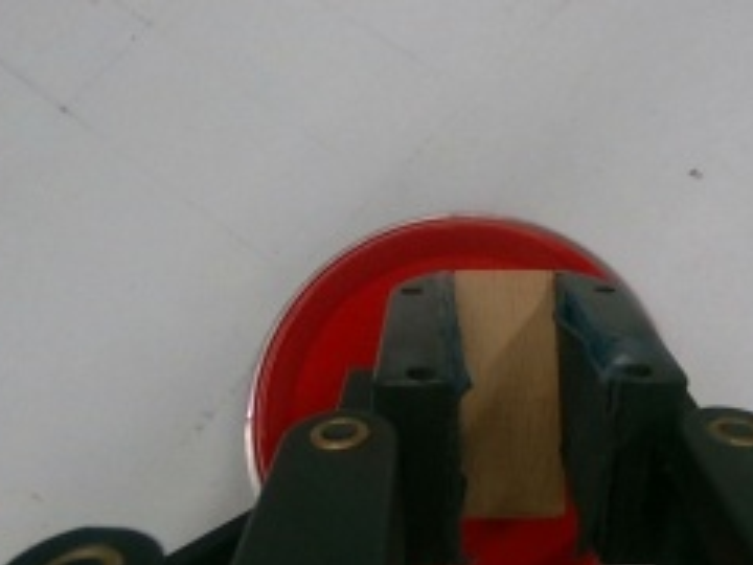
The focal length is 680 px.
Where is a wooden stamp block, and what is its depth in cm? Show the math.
Position in the image: (512, 393)
Endpoints: (502, 272), (516, 519)
Apparent span = sqrt((516 - 502)^2 + (519 - 272)^2) = 247 px
Actual span ≈ 3.7 cm
Depth = focal length * actual span / apparent span = 680 * 3.7 / 247 = 10.2 cm
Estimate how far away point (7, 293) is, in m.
0.155
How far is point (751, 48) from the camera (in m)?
0.155
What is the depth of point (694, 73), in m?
0.154
